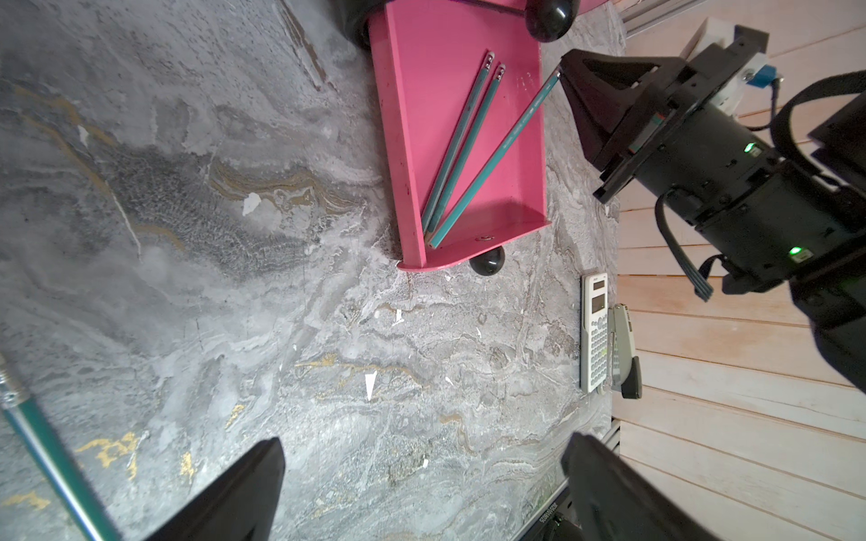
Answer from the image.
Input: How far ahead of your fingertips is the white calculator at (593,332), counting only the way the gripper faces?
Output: 31.3 cm or so.
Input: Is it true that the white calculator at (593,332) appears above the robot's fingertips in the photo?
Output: Yes.
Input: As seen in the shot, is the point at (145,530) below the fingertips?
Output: Yes.
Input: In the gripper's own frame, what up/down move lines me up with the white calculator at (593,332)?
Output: Shift 19.3 cm down.
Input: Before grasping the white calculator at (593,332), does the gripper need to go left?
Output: No
